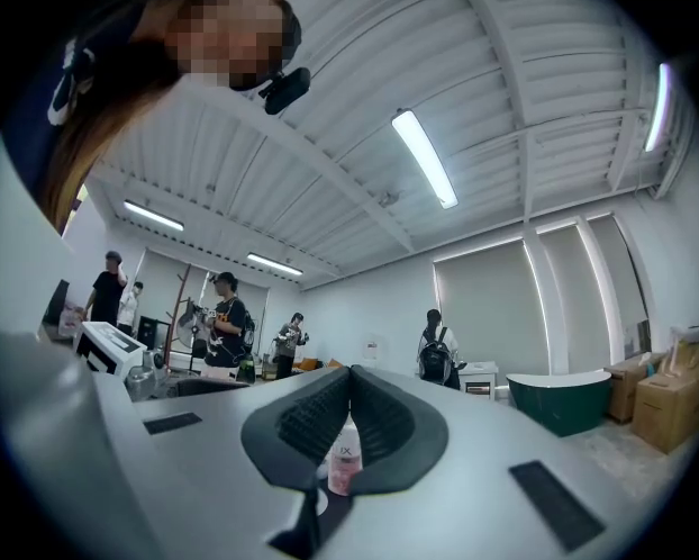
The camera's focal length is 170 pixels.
### What's the camera depth reading for the surface at (x=306, y=306)?
approx. 18.5 feet

### distance camera the surface at (x=245, y=300)
approx. 16.0 feet

### In the actual world, the surface at (x=336, y=326) is how far from the surface at (x=245, y=300)?
approx. 10.0 feet

### Report the point-to-point distance between the surface at (x=306, y=306) and the surface at (x=356, y=253).
approx. 9.3 feet

